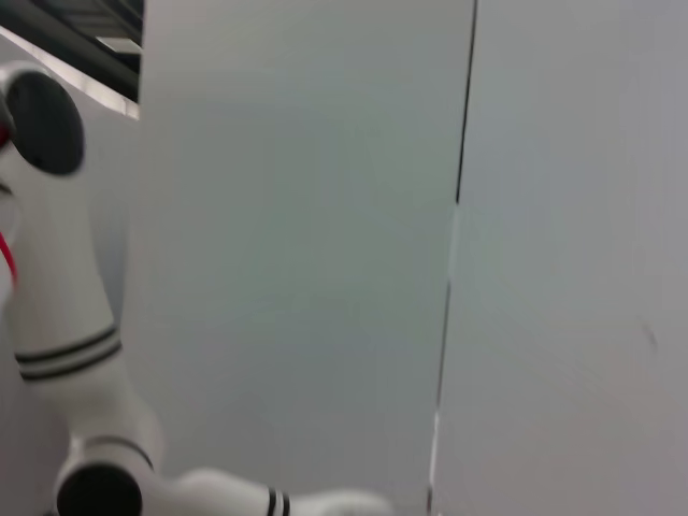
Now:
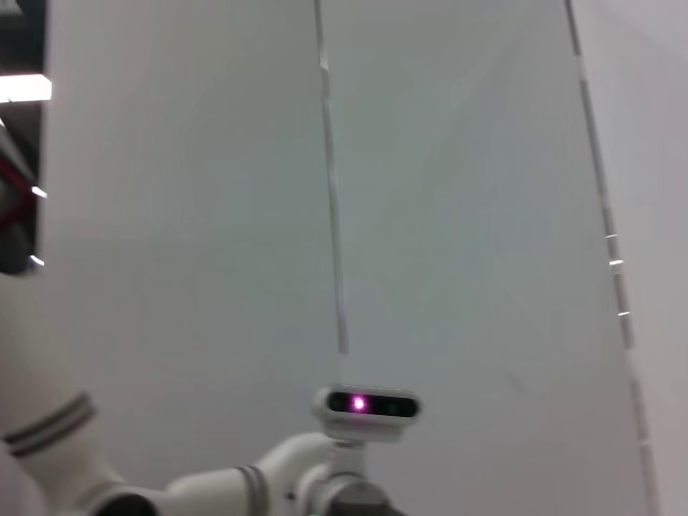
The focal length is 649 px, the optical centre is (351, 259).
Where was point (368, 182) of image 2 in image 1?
[521, 72]
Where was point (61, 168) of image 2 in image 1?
[175, 18]
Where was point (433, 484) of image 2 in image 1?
[527, 430]
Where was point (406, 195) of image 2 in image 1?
[567, 94]
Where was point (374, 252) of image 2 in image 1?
[511, 161]
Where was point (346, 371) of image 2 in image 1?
[452, 294]
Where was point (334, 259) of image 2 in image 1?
[461, 164]
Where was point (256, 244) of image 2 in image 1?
[374, 134]
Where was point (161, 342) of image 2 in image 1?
[260, 229]
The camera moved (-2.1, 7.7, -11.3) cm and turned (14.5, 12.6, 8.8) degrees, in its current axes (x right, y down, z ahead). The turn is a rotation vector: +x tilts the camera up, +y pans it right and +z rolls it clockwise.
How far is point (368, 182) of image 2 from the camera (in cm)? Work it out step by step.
Match in image 1: (521, 72)
Lens distortion: small
Corrected for the turn = (521, 72) rotated by (-14.5, -12.6, -8.8) degrees = (354, 233)
Disparity in y = 233 − 182 = 51 px
Pixels from centre = 233 − 259 = -26 px
Depth = (focal length × move down − pixels from centre × move ahead) ÷ disparity = (649 × 7.7 − (-26) × (-11.3)) ÷ 51 = (4997.3 − 293.8) ÷ 51 = 4703.5 ÷ 51 = 92.2 cm
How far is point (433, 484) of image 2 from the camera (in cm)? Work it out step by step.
Match in image 1: (527, 430)
Lens distortion: small
Corrected for the turn = (527, 430) rotated by (-14.5, -12.6, -8.8) degrees = (428, 590)
Disparity in y = 590 − 484 = 106 px
Pixels from centre = 590 − 259 = 331 px
Depth = (focal length × move down − pixels from centre × move ahead) ÷ disparity = (649 × 7.7 − 331 × (-11.3)) ÷ 106 = (4997.3 − (-3740.3)) ÷ 106 = 8737.6 ÷ 106 = 82.4 cm
